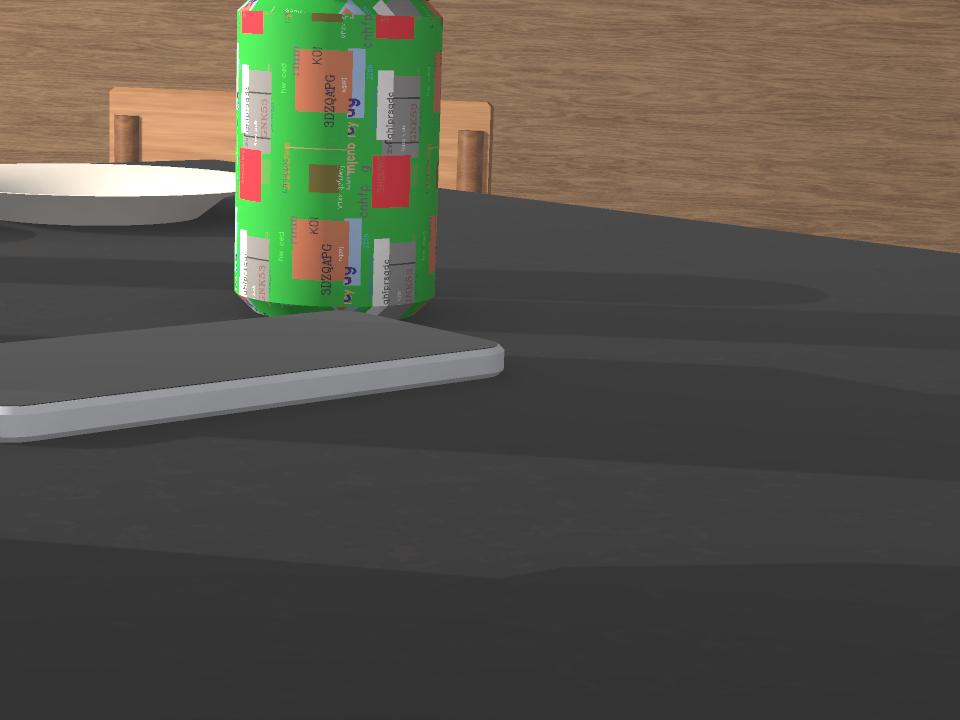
### In this photo, does point (385, 185) lie less than 100 cm from the point the shot was taken from? (yes/no)
Yes.

### Tell which is farther away: point (928, 675) or the plate located at (108, 185). Answer in a sentence.
Of point (928, 675) and the plate located at (108, 185), the camera is farther from the plate located at (108, 185).

### From this vantage point, how far off is point (293, 57) (cm)? Round it. Tell me briefly.
The distance from the camera to point (293, 57) is 56 cm.

### Can you tell how far point (196, 316) is from the camera (cm)? Round it. Tell me briefly.
The distance between the lens and point (196, 316) is 58 cm.

### Can you tell how far point (671, 542) is from the camera (cm)? Round it. Tell me briefly.
From the lens, point (671, 542) is about 35 cm away.

